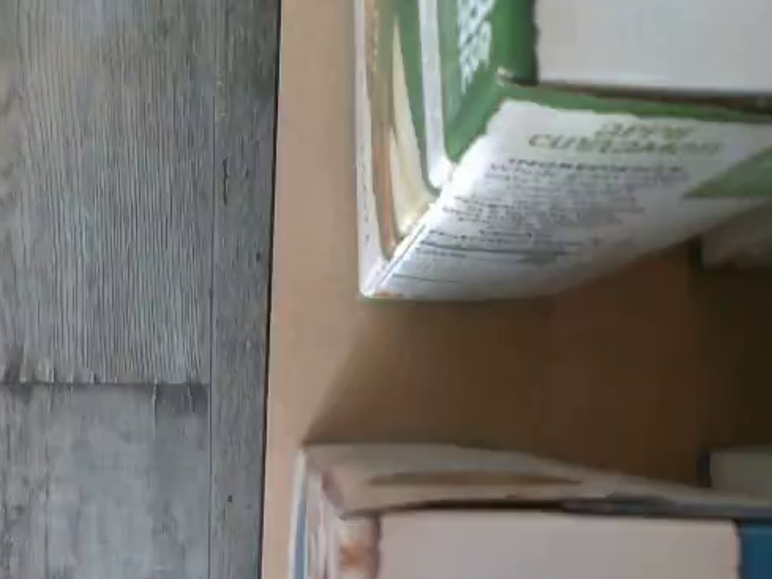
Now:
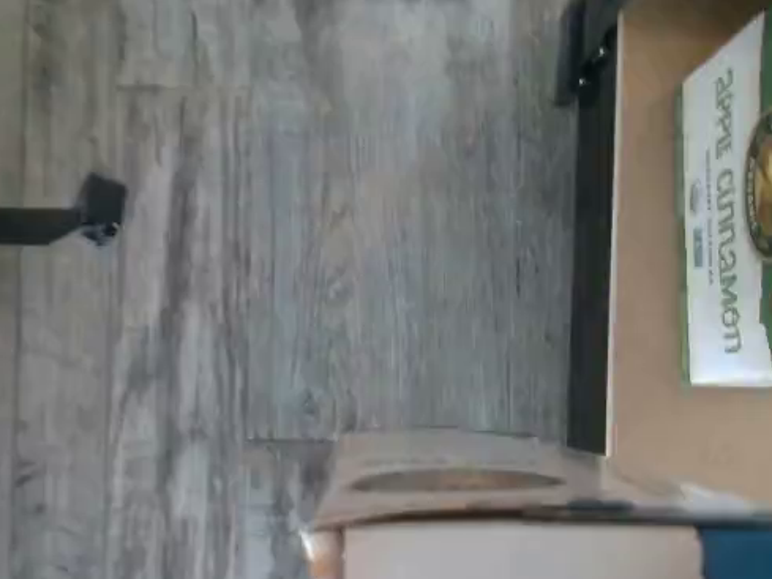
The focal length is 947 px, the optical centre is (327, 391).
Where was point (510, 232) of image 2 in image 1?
[216, 128]
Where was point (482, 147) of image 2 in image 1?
[182, 23]
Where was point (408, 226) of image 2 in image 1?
[90, 118]
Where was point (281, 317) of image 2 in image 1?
out of view
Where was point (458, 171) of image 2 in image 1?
[153, 51]
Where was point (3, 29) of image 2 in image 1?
out of view
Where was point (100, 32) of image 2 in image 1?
out of view
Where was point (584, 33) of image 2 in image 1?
out of view
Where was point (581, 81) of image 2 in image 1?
out of view
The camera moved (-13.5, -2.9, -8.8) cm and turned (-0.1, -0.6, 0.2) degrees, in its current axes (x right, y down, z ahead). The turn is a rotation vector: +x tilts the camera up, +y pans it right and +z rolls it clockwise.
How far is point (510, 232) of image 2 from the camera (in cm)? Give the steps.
In image 1: (216, 128)
Lens distortion: small
Without the rotation = (216, 128) rotated by (0.1, 0.6, -0.2) degrees = (225, 127)
Parallax in x = 225 - 510 = -285 px
Pixels from centre = 225 - 327 = -102 px
Depth = (focal length * move right - pixels from centre * move ahead) / parallax = (947 * (-13.5) - (-102) * (-8.8)) / (-285) = (-12784.5 - 897.6) / (-285) = -13682.1 / (-285) = 48.0 cm
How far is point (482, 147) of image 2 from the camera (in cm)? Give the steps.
In image 1: (182, 23)
Lens distortion: small
Without the rotation = (182, 23) rotated by (0.1, 0.6, -0.2) degrees = (191, 22)
Parallax in x = 191 - 482 = -291 px
Pixels from centre = 191 - 327 = -136 px
Depth = (focal length * move right - pixels from centre * move ahead) / parallax = (947 * (-13.5) - (-136) * (-8.8)) / (-291) = (-12784.5 - 1196.8) / (-291) = -13981.3 / (-291) = 48.0 cm
